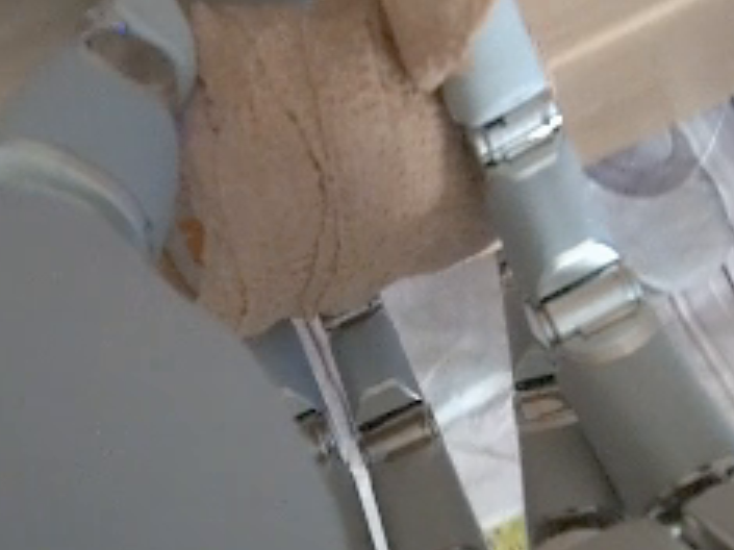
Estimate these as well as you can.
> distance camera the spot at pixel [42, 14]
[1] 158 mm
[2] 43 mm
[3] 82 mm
[1]
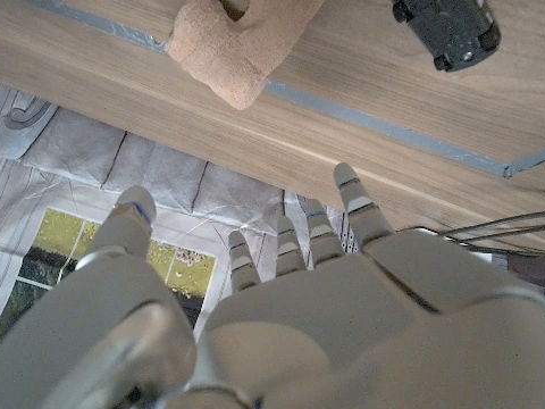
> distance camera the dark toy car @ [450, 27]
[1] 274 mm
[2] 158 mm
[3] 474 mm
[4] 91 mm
[2]
